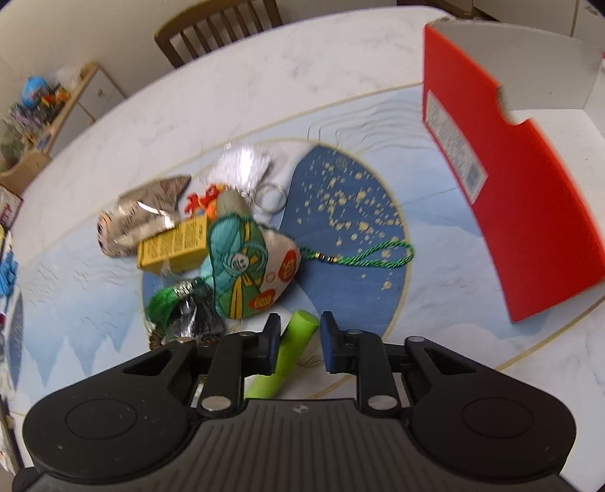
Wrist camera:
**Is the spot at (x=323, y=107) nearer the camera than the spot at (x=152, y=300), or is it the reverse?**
The spot at (x=152, y=300).

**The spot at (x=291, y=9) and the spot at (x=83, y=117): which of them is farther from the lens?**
The spot at (x=291, y=9).

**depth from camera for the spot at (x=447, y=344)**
0.167 m.

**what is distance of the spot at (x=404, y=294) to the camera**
0.189 m.

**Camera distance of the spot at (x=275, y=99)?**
0.307 m.

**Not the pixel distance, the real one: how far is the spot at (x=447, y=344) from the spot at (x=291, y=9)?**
1.248 m.

